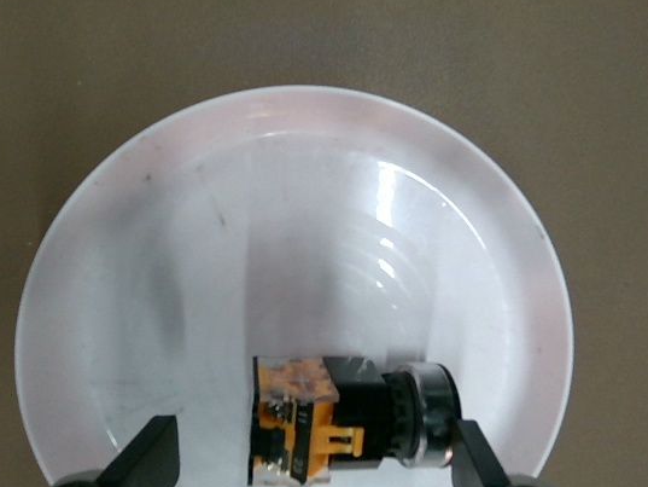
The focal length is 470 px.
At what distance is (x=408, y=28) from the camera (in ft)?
0.533

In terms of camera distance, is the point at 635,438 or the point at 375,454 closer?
the point at 375,454

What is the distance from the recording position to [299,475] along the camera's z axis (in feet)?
0.442

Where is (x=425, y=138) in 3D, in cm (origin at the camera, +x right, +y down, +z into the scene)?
(3.3, -3.4, 15.2)

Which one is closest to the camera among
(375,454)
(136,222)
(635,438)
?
(375,454)

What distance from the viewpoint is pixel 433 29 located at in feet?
0.534

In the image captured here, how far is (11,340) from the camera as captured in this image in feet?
0.557

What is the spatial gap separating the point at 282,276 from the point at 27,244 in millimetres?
89

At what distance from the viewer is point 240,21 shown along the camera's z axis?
161 millimetres

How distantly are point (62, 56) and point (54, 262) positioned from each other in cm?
6.8

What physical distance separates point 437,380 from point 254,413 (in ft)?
0.193

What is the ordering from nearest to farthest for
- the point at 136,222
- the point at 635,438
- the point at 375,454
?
the point at 375,454 < the point at 136,222 < the point at 635,438

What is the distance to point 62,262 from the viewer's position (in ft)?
0.501

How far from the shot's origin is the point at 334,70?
163mm

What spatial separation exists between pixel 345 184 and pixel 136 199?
0.070 m

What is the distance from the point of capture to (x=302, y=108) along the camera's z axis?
15.1 centimetres

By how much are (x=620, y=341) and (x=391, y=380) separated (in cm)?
10.1

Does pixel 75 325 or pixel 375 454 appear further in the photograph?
pixel 75 325

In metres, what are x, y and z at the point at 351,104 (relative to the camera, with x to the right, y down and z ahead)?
(0.009, -0.044, 0.149)

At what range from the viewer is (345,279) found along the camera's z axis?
0.167m

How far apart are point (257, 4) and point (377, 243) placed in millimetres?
90

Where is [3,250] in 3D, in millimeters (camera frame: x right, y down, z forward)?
(-110, 3, 166)
